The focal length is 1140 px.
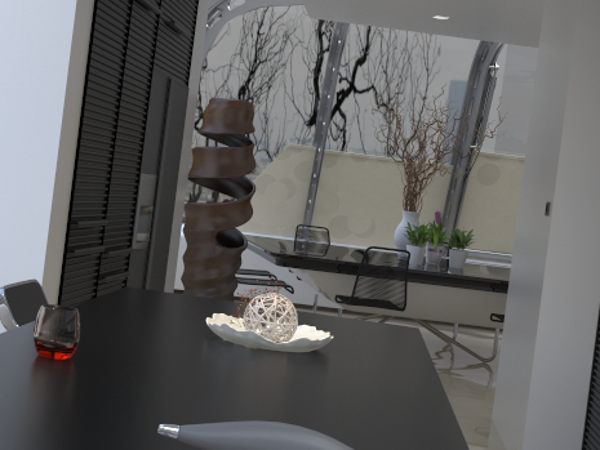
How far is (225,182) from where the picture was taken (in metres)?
8.16

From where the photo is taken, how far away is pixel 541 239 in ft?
20.0

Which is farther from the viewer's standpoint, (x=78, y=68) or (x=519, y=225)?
(x=519, y=225)

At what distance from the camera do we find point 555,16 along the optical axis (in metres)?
6.64

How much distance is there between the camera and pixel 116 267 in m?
5.69

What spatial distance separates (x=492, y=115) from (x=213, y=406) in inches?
432

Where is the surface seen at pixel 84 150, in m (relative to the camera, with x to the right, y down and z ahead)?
(-0.92, -0.32, 4.81)

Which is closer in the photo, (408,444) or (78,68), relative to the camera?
(408,444)

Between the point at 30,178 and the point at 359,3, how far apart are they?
582cm

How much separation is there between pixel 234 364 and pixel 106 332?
40cm

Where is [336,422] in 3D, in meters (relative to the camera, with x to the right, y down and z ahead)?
(0.06, 0.36, 2.11)

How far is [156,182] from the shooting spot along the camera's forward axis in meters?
6.33

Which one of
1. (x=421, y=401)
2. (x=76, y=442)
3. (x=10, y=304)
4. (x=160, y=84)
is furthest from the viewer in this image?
(x=160, y=84)

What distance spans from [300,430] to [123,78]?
4554mm

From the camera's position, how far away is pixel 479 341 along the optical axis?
11651 millimetres

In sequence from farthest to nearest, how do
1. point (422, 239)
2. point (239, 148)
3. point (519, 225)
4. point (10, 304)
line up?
point (422, 239), point (239, 148), point (519, 225), point (10, 304)

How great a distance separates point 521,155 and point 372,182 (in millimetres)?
1664

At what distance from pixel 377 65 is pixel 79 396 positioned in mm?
10639

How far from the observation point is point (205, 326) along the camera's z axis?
319cm

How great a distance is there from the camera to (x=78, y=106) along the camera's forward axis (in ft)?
15.2

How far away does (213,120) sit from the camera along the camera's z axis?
780 centimetres

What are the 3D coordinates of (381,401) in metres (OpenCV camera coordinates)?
(0.16, 0.36, 2.40)

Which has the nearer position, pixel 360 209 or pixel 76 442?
pixel 76 442
